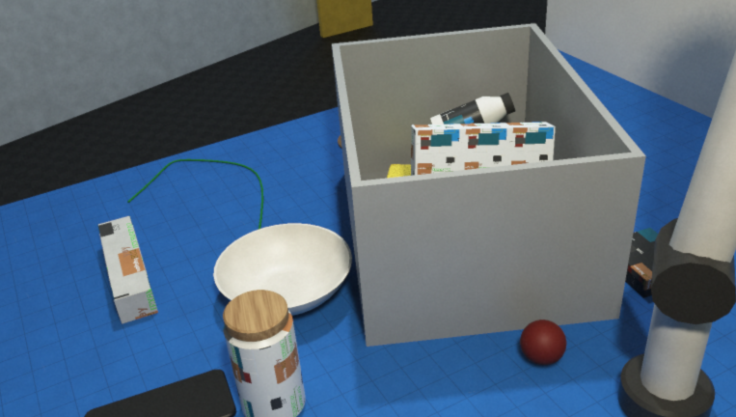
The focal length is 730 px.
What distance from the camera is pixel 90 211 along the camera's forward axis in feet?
3.764

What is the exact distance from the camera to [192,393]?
0.804 meters

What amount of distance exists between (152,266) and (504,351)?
0.495 meters

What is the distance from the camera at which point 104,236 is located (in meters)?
1.016

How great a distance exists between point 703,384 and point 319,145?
2.437 ft

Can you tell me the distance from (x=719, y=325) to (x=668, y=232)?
0.247 metres

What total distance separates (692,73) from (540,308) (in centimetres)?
65.2

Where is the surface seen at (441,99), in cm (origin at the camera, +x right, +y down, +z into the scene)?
(11.2, -16.6, 112.5)

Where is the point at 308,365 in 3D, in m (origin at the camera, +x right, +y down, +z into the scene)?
(-0.069, 0.180, 0.840)

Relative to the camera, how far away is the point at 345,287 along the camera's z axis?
3.124 feet

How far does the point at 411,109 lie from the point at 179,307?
45.7 centimetres

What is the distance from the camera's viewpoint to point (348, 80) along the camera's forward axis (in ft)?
3.588

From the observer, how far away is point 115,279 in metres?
0.932

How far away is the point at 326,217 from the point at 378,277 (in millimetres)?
301

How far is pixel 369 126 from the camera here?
1.139 metres

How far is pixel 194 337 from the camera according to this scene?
35.09 inches

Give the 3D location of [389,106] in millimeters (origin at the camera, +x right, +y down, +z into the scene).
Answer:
(32, -155, 1123)

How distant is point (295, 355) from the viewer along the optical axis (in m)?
0.742
